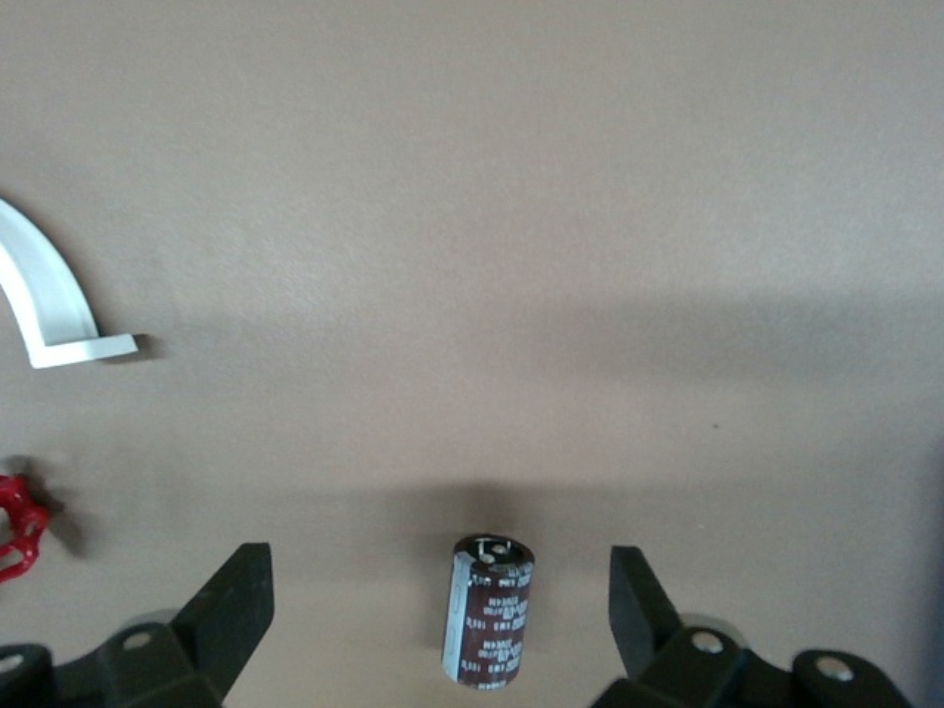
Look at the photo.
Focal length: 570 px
Operator: The red valve at (27, 516): still ahead of the fingertips after they advance 4.5 cm in the direction they face?
[1] Yes
[2] No
Robot: 1
Operator: Do we move right or left to line up with the red valve at (27, 516)?
[1] right
[2] left
Robot: 2
Operator: What lateral correction lines the TCP up with the capacitor at (493, 567), in centimetres?
Robot: 1.6 cm right
